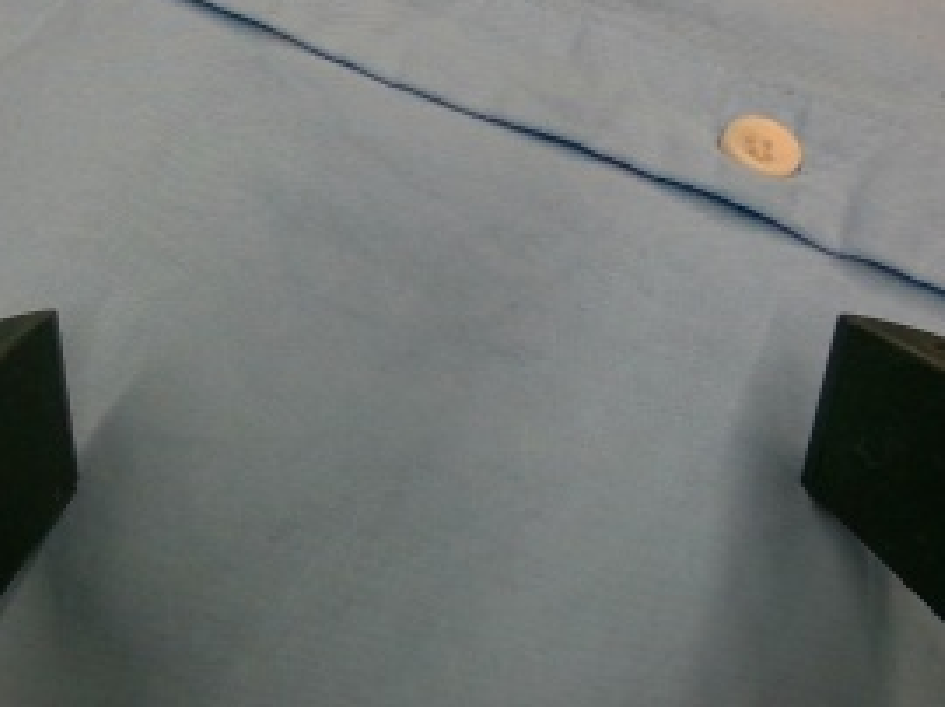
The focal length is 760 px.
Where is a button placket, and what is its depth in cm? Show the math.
Position in the image: (761, 145)
Endpoints: (726, 126), (798, 162)
Span in pixels = sqrt((798 - 726)**2 + (162 - 126)**2) = 80 px
Actual span ~ 1.5 cm
Depth = focal length * actual span / span in pixels = 760 * 1.5 / 80 = 14.2 cm
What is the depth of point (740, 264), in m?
0.130
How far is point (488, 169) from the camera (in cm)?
13.9
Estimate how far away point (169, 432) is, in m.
0.099
